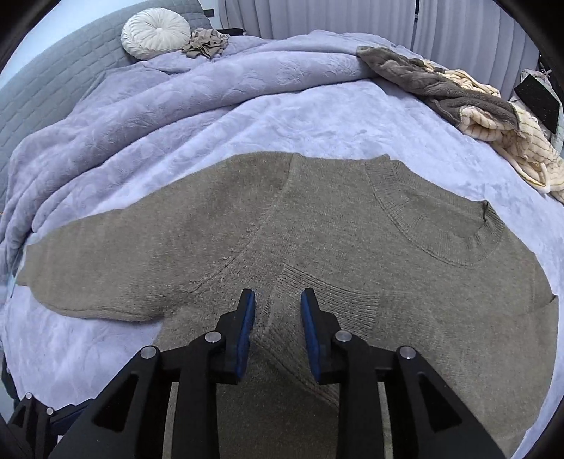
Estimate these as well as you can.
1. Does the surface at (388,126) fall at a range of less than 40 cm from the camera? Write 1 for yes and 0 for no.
1
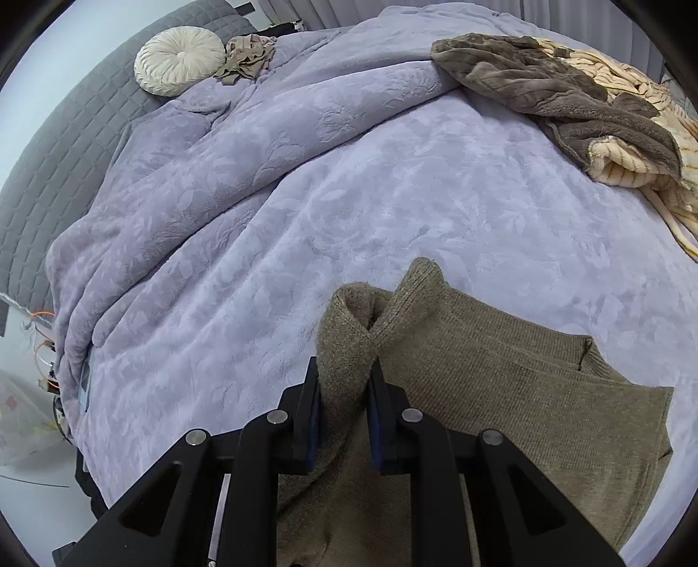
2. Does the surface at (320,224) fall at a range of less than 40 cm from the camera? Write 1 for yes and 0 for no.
1
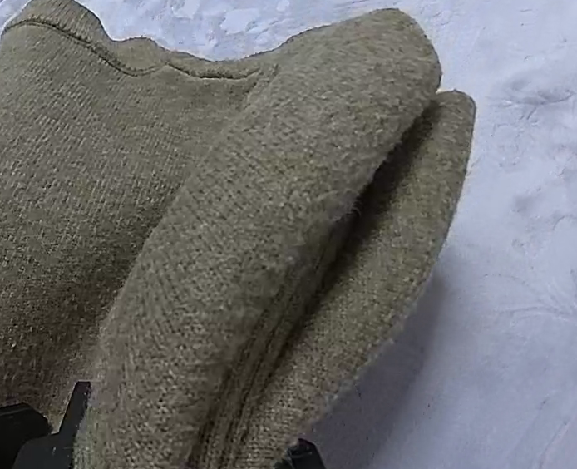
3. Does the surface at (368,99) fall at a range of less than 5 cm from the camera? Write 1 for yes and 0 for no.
0
